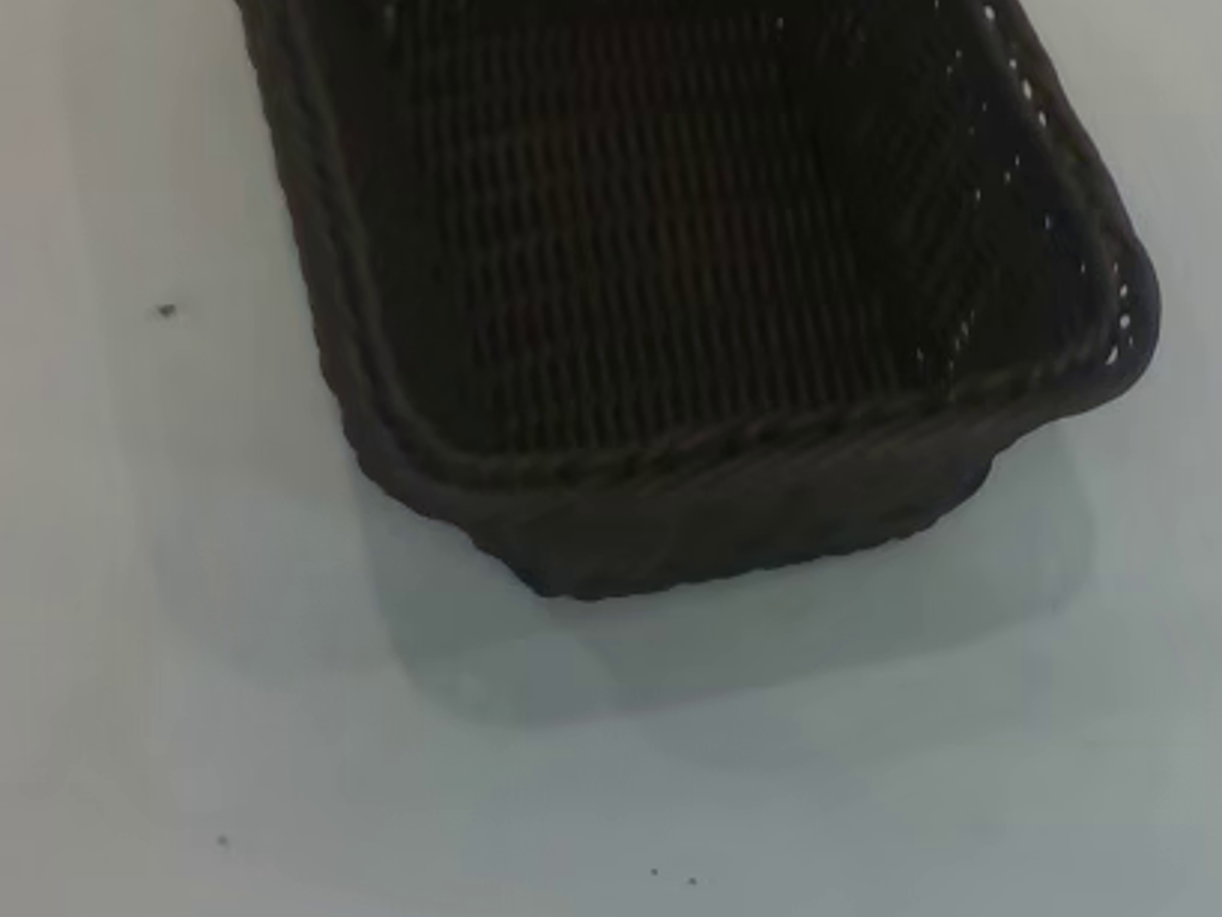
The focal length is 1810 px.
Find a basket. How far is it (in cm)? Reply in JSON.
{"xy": [709, 234], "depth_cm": 57.3}
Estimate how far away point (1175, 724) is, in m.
0.503
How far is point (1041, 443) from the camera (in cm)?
54.9
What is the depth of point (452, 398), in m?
0.481
